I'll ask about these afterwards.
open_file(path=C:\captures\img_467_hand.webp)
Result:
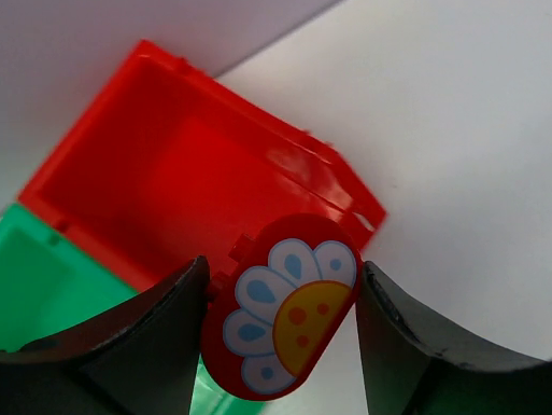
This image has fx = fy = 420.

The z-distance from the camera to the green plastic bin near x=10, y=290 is 0.270 metres.
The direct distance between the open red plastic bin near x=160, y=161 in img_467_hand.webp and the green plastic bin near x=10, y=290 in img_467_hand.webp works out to 0.128 metres.
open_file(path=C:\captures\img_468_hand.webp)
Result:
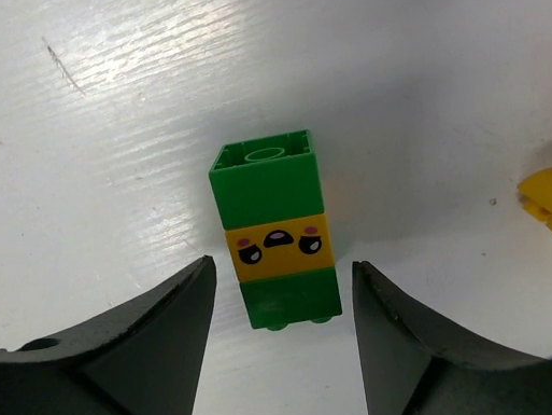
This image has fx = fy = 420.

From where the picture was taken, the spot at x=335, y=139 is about 0.150 metres away.
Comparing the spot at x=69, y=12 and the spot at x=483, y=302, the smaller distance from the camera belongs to the spot at x=69, y=12.
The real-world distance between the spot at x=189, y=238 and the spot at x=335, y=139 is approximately 0.068 metres.
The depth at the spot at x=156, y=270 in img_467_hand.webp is 0.253 metres.
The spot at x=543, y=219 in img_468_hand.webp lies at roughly 0.144 metres from the camera.
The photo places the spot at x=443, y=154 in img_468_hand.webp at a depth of 0.150 metres.
